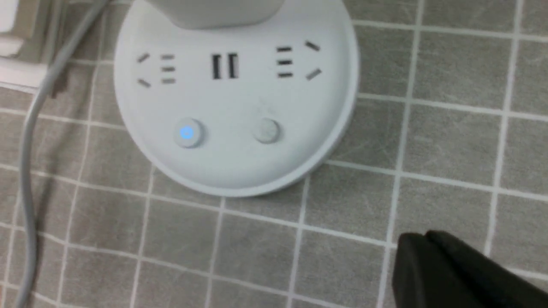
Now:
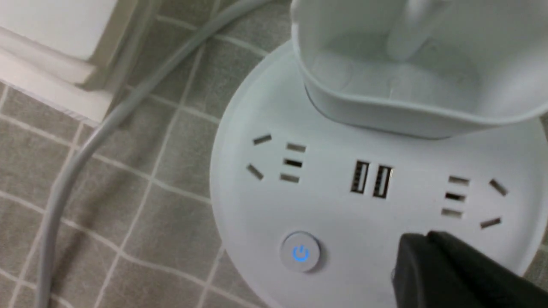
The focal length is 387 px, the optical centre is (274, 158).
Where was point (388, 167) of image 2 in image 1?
[235, 54]
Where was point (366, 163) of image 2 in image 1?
[219, 55]
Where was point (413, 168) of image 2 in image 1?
[253, 47]
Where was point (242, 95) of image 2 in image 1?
[127, 34]
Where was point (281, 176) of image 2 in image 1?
[162, 81]
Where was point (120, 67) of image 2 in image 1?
[49, 45]
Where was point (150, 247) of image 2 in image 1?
[98, 174]
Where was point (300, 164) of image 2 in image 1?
[173, 68]
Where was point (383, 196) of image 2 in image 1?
[237, 77]
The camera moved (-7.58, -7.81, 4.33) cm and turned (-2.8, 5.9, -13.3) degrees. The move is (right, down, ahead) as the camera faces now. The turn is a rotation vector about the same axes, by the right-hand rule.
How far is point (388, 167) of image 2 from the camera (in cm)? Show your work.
Match in image 1: (235, 54)
Lens distortion: small
With the camera's turn undone = (235, 54) rotated by (2.8, -5.9, 13.3) degrees = (222, 21)
Shift in x = 222 − 388 = -166 px
Pixels from centre = 222 − 274 = -52 px
Depth = (focal length × move right − pixels from centre × move ahead) ÷ shift = (387 × (-7.58) − (-52) × 4.33) ÷ (-166) = (-2933.46 − (-225.16)) ÷ (-166) = -2708.3 ÷ (-166) = 16.3 cm
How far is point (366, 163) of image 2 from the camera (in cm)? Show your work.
Match in image 1: (219, 55)
Lens distortion: small
With the camera's turn undone = (219, 55) rotated by (2.8, -5.9, 13.3) degrees = (205, 18)
Shift in x = 205 − 366 = -161 px
Pixels from centre = 205 − 274 = -69 px
Depth = (focal length × move right − pixels from centre × move ahead) ÷ shift = (387 × (-7.58) − (-69) × 4.33) ÷ (-161) = (-2933.46 − (-298.77)) ÷ (-161) = -2634.69 ÷ (-161) = 16.4 cm
